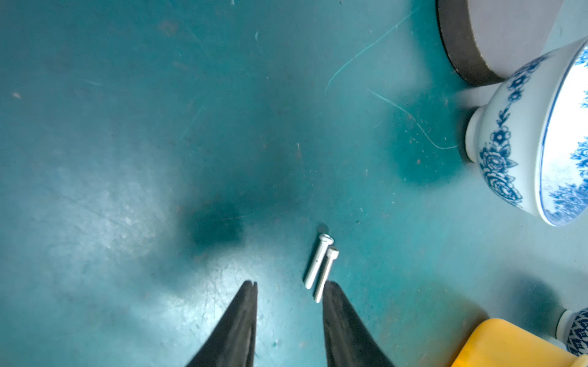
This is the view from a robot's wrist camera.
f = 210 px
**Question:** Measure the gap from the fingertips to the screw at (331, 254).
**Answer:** Roughly 1.7 inches.

